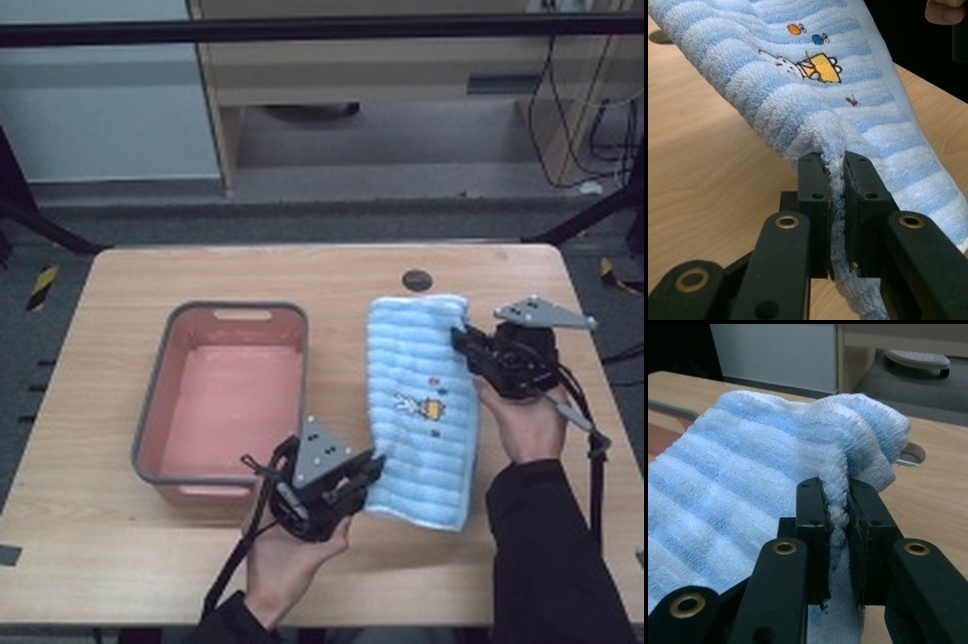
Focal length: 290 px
what is distance of the surface at (921,99) to the camera
Use inches. Number only. 15.1
The surface at (674,164) closer than the surface at (930,225)? No
Are the camera and the surface at (748,211) separated by more than 6 in? Yes
How far from the surface at (674,164) is the surface at (755,183) in inches? Number only. 2.9
Are the camera and the surface at (755,183) separated by more than 16 in? No
does the surface at (671,122) sit further than 7 in away from the lens Yes
Camera-to-surface at (654,76) range in inches? Number only. 13.2
Based on this photo, what's the distance between the surface at (930,225) and the surface at (748,211) in inches? Number only. 7.2
